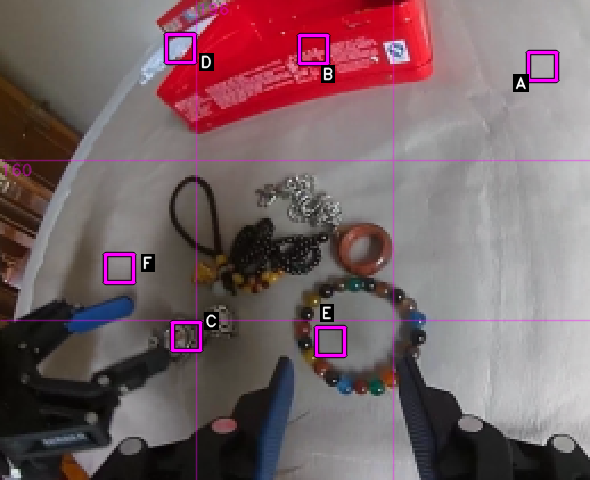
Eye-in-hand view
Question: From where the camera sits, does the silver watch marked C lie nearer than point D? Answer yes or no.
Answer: Yes.

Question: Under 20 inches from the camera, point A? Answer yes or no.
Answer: Yes.

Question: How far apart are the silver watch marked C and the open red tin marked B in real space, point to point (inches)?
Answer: 8.9

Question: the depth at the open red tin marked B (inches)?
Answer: 8.4

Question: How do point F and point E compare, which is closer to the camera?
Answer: point E

